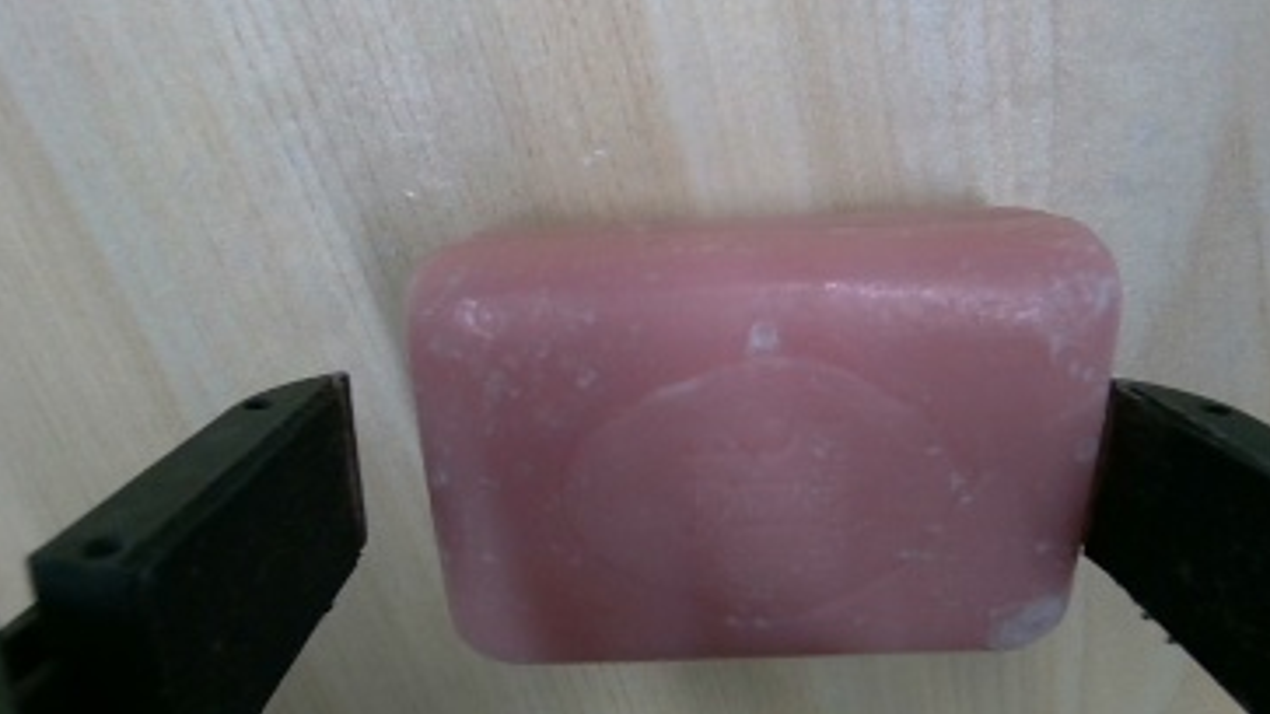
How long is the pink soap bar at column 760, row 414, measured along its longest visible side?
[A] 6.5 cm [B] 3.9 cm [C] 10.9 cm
[A]
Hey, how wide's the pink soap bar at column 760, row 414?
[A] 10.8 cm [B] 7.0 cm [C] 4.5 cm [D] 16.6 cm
[C]
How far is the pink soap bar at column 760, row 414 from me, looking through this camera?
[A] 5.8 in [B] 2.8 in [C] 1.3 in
[B]
